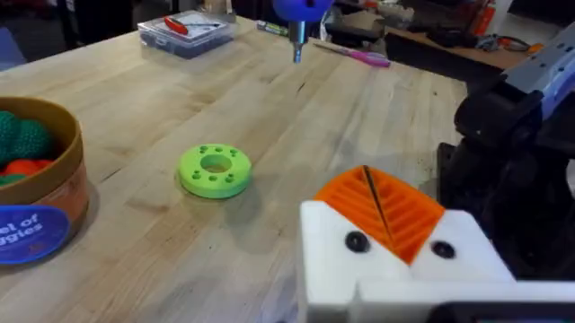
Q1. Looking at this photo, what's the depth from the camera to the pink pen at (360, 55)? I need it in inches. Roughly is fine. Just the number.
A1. 34

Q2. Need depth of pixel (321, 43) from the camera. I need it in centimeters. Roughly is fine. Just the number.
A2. 91

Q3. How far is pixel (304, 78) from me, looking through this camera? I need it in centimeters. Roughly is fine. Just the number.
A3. 70

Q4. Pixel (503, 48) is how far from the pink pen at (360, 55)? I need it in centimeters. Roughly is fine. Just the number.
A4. 132

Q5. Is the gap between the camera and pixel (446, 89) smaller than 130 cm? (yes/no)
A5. yes

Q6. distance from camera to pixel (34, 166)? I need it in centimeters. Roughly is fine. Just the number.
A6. 29

